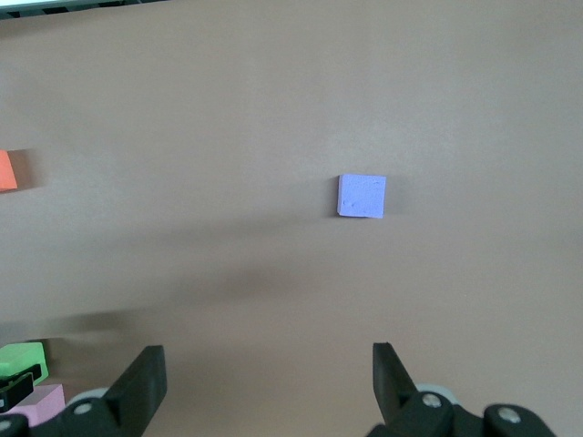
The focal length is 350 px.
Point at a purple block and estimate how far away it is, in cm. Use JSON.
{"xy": [362, 196], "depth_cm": 49.2}
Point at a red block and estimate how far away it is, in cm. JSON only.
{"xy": [7, 170], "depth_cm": 55.3}
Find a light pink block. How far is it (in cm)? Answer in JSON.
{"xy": [39, 402], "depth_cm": 50.0}
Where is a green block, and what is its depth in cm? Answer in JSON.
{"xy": [22, 359], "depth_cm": 53.9}
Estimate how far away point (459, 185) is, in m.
0.544
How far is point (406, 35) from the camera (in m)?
0.527
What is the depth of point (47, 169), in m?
0.571
